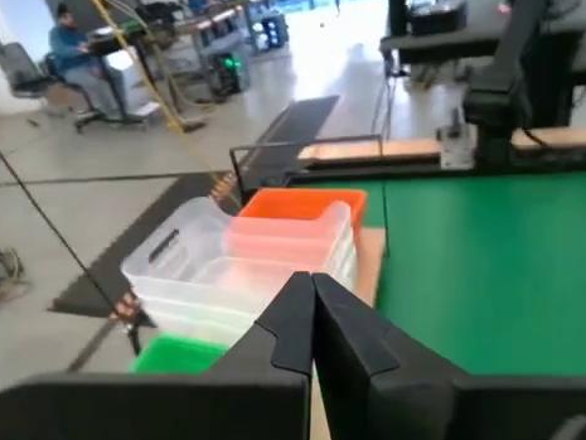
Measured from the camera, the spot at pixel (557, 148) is 0.704 m away.
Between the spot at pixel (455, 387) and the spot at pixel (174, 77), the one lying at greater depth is the spot at pixel (174, 77).
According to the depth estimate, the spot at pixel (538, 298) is 0.470 m from the camera.
